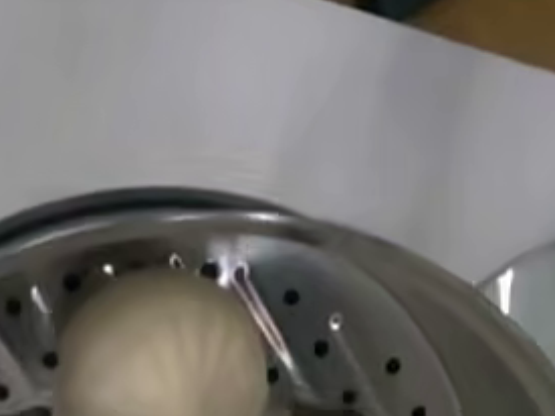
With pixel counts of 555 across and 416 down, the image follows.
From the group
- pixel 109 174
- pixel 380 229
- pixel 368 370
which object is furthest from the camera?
pixel 380 229

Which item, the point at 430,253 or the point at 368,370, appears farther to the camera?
the point at 430,253

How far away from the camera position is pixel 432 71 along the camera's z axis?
1.441ft

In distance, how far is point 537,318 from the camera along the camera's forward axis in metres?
0.480

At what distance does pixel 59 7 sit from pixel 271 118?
13.6cm

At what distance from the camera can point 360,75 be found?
1.392ft

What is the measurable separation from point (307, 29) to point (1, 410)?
0.916 feet

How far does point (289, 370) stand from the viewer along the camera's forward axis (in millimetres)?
271

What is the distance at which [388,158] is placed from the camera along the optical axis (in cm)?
43.5

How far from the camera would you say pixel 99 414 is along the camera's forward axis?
21.4cm

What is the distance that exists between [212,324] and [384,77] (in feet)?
0.801

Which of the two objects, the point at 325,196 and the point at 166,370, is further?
the point at 325,196

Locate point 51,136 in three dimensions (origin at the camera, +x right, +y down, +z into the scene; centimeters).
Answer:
(-12.8, -4.1, 36.7)

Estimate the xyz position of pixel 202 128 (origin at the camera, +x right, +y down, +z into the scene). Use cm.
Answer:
(-4.5, -4.6, 39.5)

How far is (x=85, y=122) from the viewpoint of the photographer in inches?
14.65

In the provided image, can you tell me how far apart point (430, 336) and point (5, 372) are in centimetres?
16.8

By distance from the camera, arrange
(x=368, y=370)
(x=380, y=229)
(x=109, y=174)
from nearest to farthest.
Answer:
(x=368, y=370)
(x=109, y=174)
(x=380, y=229)

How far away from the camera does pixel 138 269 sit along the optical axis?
24.4cm

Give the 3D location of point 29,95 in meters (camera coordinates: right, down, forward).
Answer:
(-0.138, -0.063, 0.361)

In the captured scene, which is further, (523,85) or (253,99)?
(523,85)

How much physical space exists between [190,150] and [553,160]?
240 mm

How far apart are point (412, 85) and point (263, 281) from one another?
8.47 inches

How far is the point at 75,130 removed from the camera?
371 mm
